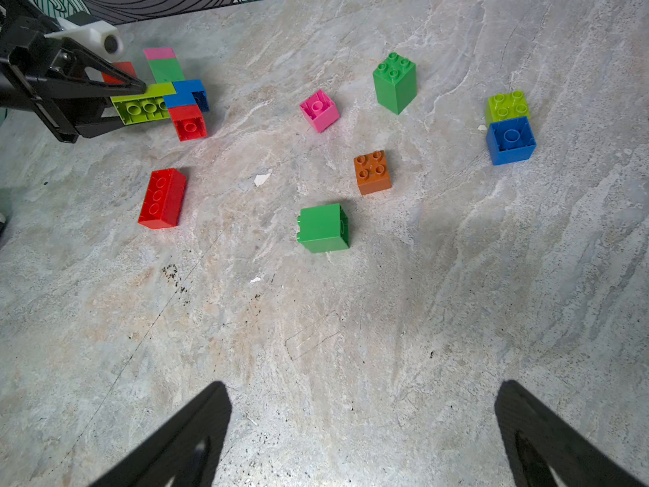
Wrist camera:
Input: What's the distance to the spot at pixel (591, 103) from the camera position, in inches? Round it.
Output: 10 inches
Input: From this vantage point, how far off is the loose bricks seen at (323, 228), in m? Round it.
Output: 0.25 metres
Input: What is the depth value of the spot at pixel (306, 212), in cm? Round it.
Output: 26 centimetres
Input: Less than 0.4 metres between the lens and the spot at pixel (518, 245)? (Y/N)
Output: Y
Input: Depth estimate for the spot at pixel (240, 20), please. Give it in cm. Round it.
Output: 46 centimetres
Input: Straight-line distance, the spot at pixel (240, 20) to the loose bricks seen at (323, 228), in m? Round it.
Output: 0.41 metres
